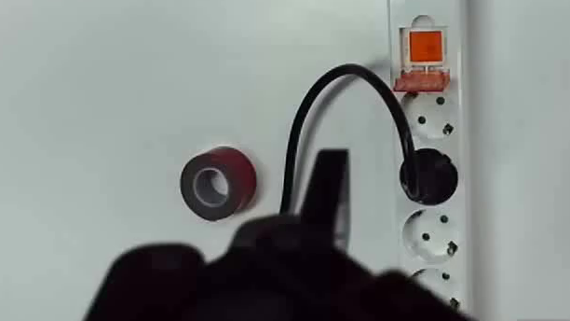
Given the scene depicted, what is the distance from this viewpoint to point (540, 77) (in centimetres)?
44.5

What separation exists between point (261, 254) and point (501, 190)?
0.39 meters

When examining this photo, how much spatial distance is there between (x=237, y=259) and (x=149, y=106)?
0.46m

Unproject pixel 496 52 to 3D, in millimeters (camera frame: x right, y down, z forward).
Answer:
(146, -74, 452)

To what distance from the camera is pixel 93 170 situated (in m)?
0.60

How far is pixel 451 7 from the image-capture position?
418 millimetres

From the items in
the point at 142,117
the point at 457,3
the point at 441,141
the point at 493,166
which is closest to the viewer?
the point at 457,3

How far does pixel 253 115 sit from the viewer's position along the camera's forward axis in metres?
0.53

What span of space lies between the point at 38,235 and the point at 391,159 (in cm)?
32.0

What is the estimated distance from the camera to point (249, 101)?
53.0 centimetres

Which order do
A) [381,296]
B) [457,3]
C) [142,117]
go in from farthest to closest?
[142,117]
[457,3]
[381,296]

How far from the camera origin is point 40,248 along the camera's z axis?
0.64 metres

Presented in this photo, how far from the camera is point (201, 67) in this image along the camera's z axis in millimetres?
538

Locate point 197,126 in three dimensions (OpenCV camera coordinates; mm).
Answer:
(-66, -27, 552)

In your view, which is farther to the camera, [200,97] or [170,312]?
[200,97]

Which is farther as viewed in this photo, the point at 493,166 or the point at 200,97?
the point at 200,97

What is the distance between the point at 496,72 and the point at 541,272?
0.15 meters

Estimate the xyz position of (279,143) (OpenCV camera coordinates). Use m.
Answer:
(-0.003, -0.014, 0.530)

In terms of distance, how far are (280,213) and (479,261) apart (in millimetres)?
154

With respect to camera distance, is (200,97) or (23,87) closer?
(200,97)

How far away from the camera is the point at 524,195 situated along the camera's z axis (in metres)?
0.47

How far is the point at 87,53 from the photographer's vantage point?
1.878 ft

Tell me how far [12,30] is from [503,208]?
1.361 feet
